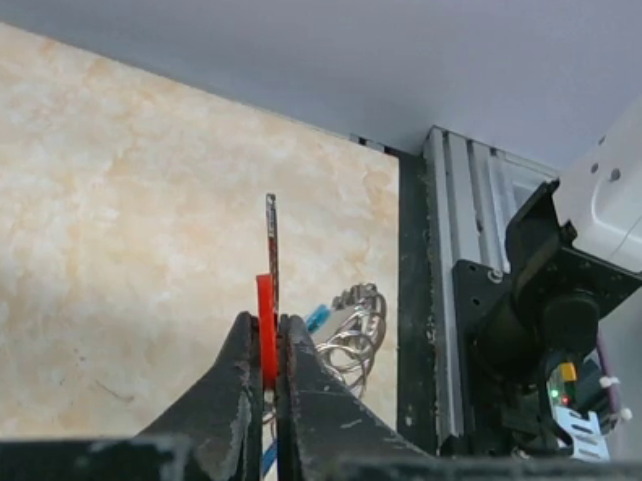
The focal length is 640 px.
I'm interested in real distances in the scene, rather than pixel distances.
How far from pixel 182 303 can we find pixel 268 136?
0.233m

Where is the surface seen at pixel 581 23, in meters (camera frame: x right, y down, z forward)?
(0.254, -0.213, 0.644)

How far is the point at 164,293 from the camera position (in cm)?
44.9

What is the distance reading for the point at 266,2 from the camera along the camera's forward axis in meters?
0.647

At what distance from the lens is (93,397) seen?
1.232 feet

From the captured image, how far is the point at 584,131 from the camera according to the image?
2.377 ft

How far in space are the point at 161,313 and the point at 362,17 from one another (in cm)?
38.4

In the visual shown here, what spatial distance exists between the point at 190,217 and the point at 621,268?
31.1 centimetres

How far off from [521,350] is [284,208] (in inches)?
8.92

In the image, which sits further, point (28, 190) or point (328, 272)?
point (328, 272)

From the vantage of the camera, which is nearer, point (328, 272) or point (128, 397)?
point (128, 397)

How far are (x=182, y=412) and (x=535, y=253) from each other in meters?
0.365

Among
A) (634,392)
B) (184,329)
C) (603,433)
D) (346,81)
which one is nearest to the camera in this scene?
(184,329)

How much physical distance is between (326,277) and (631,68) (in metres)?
0.404

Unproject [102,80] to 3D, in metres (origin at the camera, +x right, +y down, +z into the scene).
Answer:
(-0.210, -0.154, 0.594)

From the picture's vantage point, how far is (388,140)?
0.748 m

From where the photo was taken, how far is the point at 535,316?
16.75 inches

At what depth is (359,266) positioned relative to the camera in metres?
0.540

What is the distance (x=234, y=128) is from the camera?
61.2cm

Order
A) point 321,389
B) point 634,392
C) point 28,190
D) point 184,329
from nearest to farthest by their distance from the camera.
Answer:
point 321,389 → point 184,329 → point 28,190 → point 634,392

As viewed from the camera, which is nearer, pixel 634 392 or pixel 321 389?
pixel 321 389

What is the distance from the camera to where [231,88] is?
0.714 metres

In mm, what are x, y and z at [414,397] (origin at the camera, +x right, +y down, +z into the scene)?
(70, 119, 483)
